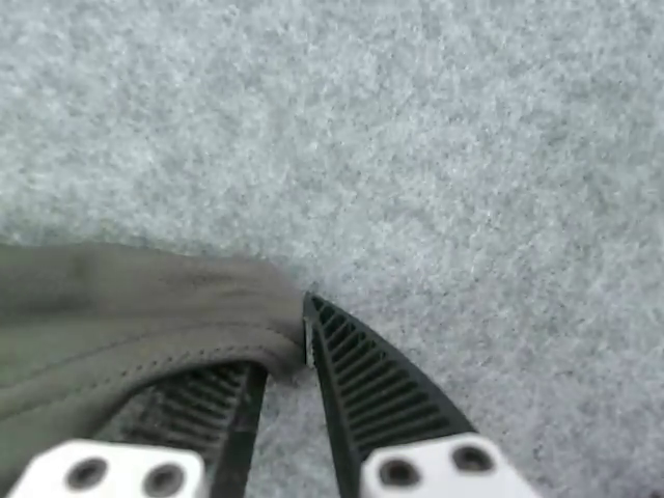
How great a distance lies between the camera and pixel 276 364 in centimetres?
11.8

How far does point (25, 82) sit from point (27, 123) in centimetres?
1.0

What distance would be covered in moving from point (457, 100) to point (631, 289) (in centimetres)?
7.3

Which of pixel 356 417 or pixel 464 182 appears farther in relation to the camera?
pixel 464 182

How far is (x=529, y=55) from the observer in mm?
125

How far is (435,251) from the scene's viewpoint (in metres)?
0.129

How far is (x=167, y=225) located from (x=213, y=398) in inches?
1.98

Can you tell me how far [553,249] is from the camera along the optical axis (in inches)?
5.17

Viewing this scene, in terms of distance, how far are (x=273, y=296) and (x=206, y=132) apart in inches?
1.80

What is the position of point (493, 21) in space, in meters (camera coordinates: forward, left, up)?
(0.123, -0.044, 0.058)

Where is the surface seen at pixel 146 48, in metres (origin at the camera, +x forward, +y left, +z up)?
(0.118, 0.045, 0.049)

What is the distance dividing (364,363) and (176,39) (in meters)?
0.091

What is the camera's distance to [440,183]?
127 mm

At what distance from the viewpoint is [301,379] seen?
0.126 m

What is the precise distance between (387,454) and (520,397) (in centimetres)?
7.5

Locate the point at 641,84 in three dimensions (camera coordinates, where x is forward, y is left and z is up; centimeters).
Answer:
(12.8, -8.6, 4.4)

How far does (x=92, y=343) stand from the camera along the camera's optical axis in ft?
0.370

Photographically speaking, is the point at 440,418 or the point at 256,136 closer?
the point at 440,418

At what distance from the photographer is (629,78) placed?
12.8 cm

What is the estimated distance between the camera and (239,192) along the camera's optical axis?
0.407 feet

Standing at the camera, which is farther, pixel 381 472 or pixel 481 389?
pixel 481 389
